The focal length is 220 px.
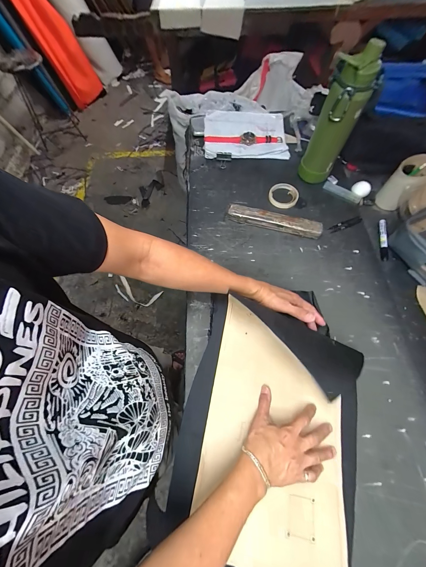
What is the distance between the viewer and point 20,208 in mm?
210

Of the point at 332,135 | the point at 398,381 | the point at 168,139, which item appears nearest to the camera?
the point at 398,381

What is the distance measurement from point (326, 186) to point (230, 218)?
32.7 centimetres

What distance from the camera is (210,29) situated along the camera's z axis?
1.523 metres

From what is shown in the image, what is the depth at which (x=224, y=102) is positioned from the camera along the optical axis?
950mm

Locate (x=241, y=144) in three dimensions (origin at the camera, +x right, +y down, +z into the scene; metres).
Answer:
(0.099, -0.486, 0.774)

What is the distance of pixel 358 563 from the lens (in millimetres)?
367

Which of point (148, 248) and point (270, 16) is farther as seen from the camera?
point (270, 16)

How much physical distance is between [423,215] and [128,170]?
2205mm

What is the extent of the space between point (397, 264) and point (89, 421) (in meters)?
0.764

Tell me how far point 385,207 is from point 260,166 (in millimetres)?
406

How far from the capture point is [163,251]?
0.365m

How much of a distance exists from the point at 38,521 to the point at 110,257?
0.851 ft

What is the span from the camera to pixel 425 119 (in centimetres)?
59.1

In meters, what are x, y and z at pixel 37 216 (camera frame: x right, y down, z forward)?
(-0.176, -0.067, 0.222)

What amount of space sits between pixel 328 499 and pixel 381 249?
601 millimetres

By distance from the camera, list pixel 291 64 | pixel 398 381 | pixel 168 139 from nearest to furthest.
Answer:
pixel 398 381 < pixel 291 64 < pixel 168 139

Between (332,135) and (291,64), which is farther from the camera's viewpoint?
(291,64)

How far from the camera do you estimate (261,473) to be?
35.0cm

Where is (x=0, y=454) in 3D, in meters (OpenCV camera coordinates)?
(-0.145, 0.117, 0.151)

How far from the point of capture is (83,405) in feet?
0.766

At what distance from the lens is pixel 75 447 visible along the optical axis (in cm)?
19.3

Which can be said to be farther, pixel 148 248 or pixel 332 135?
pixel 332 135
